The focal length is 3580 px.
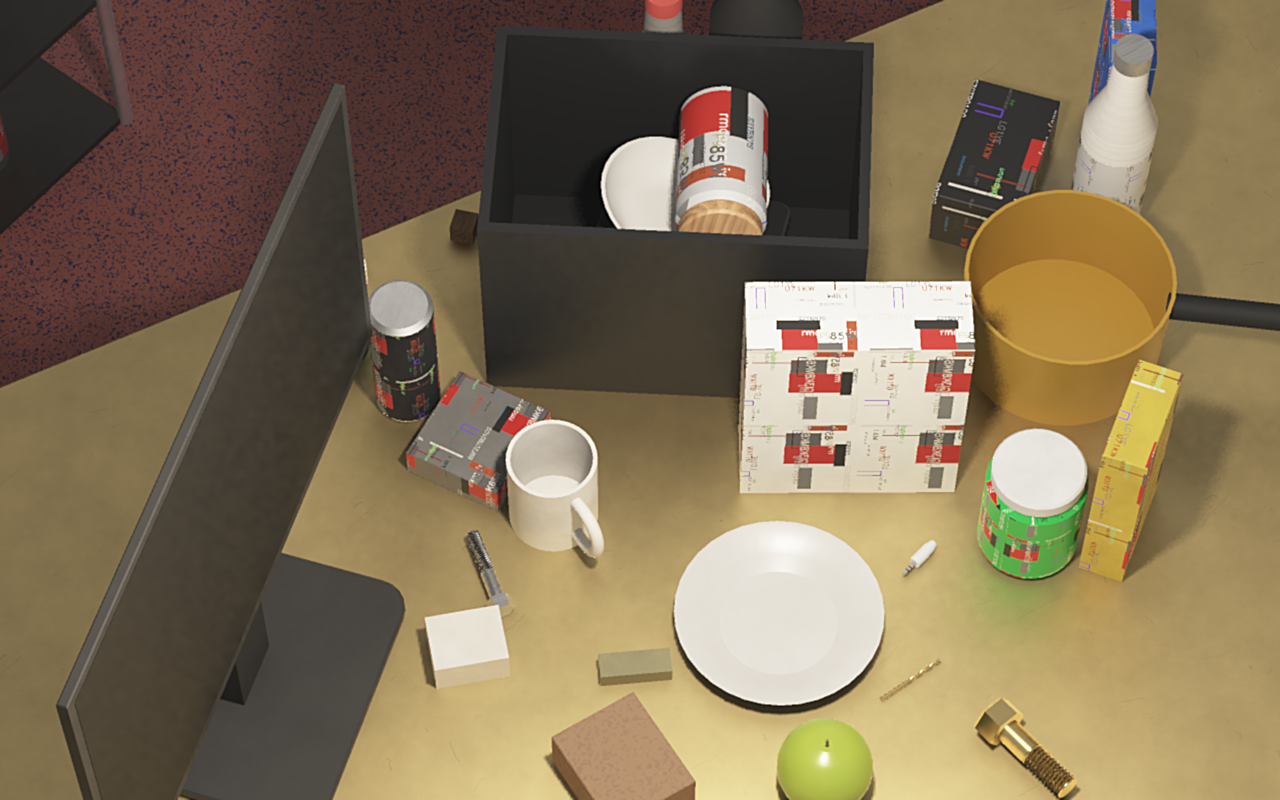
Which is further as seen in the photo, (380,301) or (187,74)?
(187,74)

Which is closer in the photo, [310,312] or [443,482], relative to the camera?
[310,312]

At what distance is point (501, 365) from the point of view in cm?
289.8

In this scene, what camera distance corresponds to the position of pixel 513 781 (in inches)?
107.58

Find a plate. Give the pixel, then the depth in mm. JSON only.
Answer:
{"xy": [779, 613], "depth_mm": 2807}

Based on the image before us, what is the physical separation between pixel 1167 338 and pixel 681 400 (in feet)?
1.33

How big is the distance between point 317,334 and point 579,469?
30.0cm

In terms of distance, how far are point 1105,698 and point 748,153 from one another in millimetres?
507

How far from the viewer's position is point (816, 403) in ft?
9.05

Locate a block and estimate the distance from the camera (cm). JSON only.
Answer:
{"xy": [464, 226], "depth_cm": 298.9}

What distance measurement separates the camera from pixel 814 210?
301.7 centimetres

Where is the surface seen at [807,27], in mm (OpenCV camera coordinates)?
(199, -442, 4246)

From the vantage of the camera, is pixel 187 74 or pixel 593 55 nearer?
pixel 593 55

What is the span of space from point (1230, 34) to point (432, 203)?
124.4cm

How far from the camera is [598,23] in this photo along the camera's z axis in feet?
13.94

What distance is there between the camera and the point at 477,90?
165.17 inches

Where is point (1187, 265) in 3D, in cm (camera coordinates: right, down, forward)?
(45.8, -11.2, 299.1)

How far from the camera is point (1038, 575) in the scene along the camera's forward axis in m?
2.82

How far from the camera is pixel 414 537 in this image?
2.85 meters
